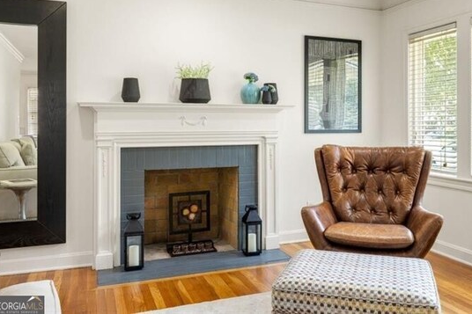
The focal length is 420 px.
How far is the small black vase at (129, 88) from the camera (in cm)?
354.7
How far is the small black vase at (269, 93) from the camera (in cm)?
405.5
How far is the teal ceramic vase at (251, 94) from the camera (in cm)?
395.7
